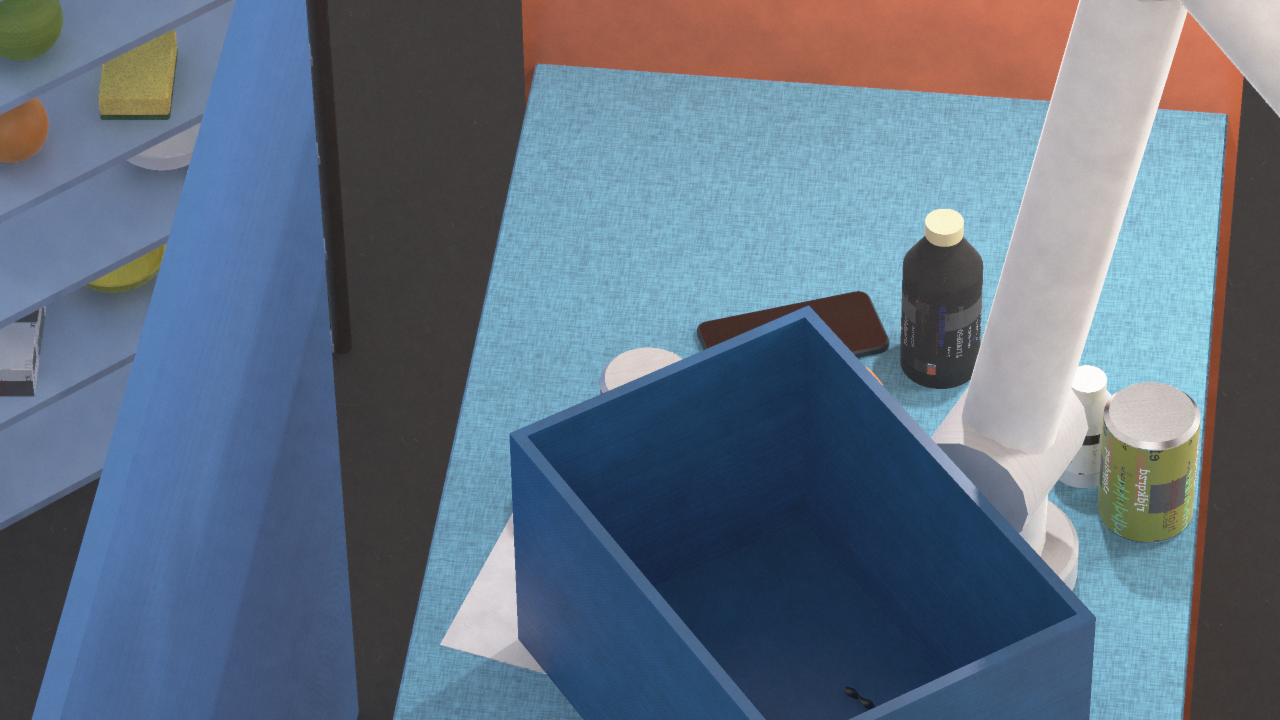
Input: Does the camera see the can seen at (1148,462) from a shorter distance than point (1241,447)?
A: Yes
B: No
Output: A: Yes
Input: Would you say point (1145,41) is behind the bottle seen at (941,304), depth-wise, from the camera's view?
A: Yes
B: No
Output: B: No
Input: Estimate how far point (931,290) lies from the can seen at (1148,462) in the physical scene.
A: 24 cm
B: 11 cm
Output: A: 24 cm
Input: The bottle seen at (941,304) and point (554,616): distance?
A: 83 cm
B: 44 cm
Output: B: 44 cm
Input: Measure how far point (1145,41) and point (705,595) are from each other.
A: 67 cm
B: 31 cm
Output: A: 67 cm
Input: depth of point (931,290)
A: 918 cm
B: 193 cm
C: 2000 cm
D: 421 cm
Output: D: 421 cm
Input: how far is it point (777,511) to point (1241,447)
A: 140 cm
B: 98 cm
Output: A: 140 cm
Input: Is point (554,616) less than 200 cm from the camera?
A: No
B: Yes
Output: A: No
